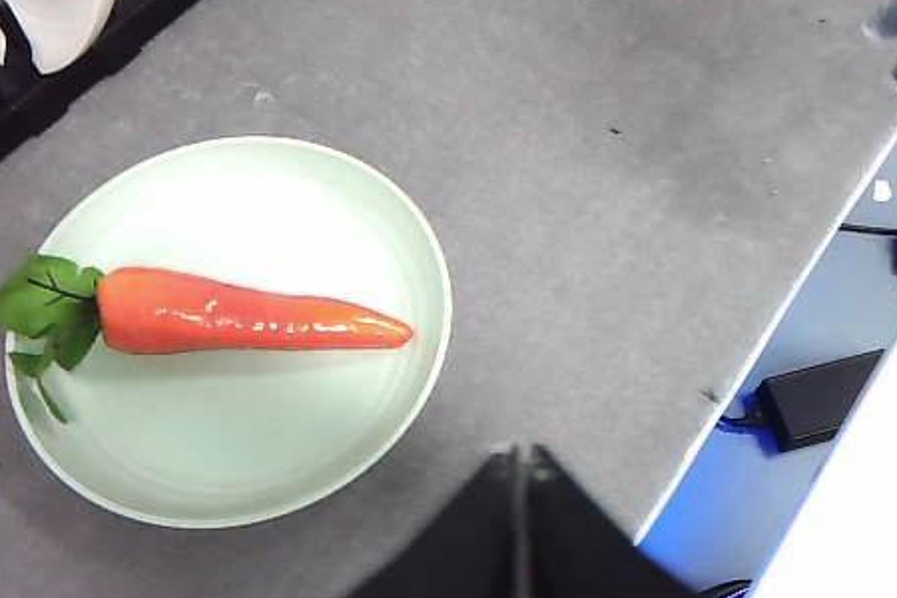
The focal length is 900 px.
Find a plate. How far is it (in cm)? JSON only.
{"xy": [208, 439], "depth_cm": 41.8}
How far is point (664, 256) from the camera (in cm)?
47.0
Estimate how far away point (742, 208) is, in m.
0.48
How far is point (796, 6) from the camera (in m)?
0.55
